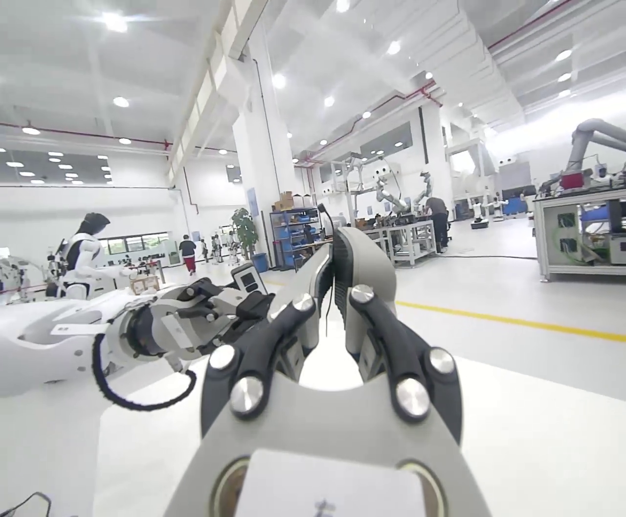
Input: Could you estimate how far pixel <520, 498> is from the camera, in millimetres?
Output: 248 mm.
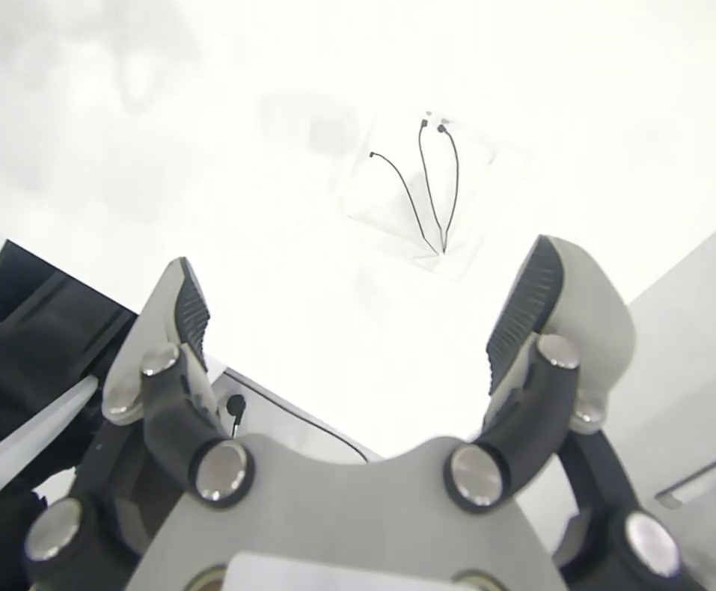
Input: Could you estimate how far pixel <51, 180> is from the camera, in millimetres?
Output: 230 mm.
